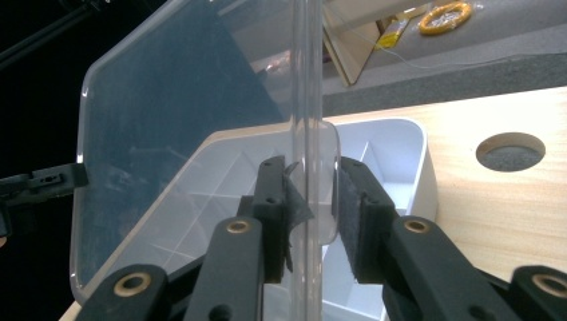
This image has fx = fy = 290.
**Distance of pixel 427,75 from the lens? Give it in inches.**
59.6 inches

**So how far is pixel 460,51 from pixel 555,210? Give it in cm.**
166.0 centimeters

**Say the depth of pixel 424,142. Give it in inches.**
8.6 inches

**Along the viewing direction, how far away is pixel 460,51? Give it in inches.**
61.1 inches

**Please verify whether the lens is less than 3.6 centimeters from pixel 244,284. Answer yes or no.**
no

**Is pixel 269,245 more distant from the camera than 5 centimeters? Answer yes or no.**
yes

